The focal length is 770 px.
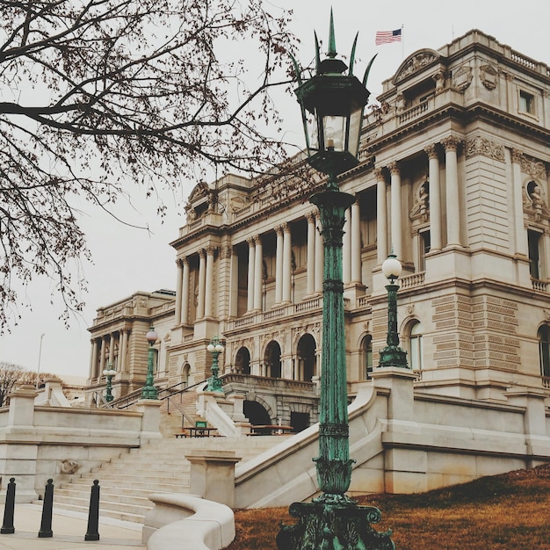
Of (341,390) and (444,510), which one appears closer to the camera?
(341,390)

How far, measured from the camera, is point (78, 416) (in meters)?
24.2

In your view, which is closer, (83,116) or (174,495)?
(83,116)

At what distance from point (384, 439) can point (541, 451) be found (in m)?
5.96

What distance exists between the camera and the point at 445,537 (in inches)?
464

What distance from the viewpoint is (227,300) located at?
62.8 metres

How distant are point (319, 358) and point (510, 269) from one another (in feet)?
43.3

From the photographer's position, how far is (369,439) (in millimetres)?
17453

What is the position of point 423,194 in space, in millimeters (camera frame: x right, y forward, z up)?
(8759, 45312, 4756)

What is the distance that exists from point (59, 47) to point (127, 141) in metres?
1.59

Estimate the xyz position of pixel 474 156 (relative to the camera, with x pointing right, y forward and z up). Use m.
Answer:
(10.81, 41.41, 6.39)

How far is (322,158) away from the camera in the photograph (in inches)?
335

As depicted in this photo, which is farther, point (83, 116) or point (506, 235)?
point (506, 235)

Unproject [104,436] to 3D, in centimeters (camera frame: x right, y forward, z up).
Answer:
(-548, 2456, -517)

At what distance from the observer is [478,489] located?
18047 mm

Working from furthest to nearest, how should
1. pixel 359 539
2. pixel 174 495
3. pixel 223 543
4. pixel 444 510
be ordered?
pixel 444 510, pixel 174 495, pixel 223 543, pixel 359 539

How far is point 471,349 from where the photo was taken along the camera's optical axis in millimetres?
38844

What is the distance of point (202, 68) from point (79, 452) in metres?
15.8

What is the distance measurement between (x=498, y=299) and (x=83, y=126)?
32460 millimetres

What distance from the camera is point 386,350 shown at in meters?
18.8

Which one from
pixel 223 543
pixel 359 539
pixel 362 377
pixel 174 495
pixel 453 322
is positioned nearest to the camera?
pixel 359 539

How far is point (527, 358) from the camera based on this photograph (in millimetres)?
39938

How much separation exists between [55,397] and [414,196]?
23.6 meters
